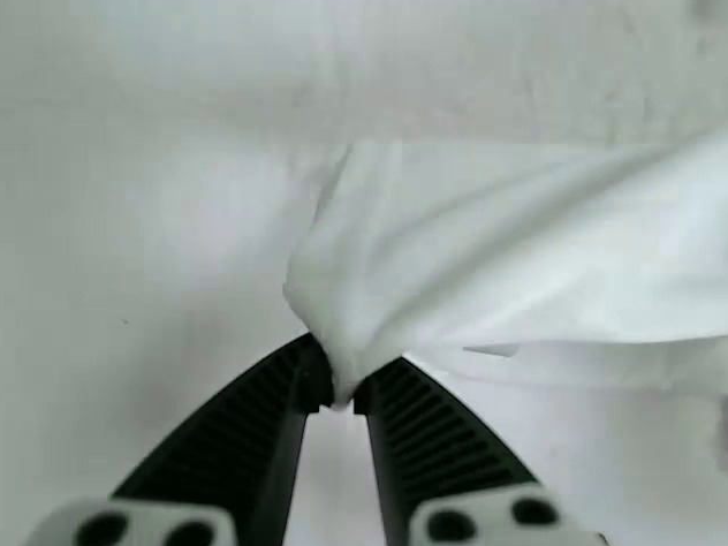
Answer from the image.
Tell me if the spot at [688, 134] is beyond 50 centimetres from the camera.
no

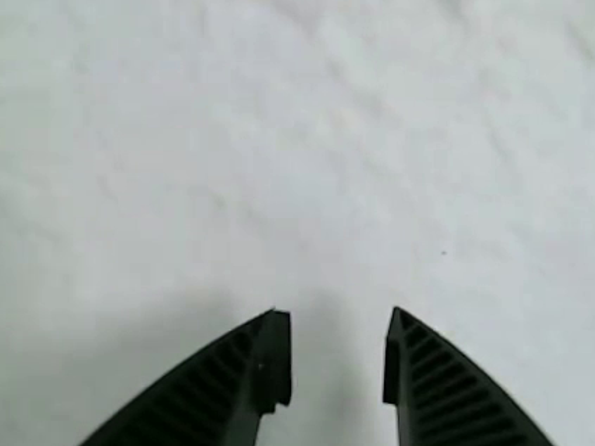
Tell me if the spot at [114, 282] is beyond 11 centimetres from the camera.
yes

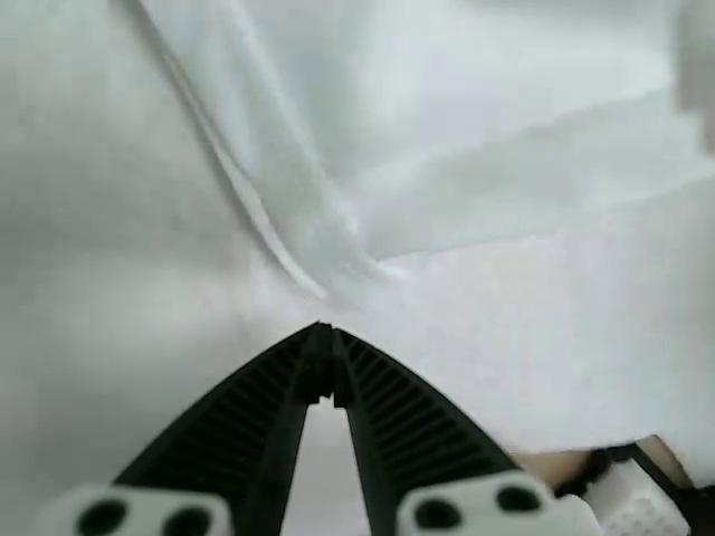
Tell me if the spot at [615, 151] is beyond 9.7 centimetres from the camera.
yes

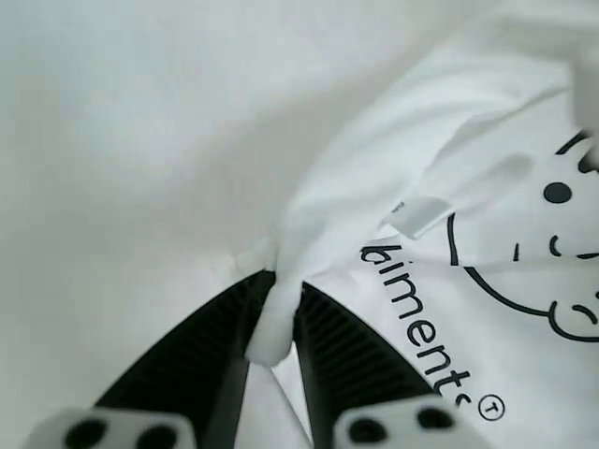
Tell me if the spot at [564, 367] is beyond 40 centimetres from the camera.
no

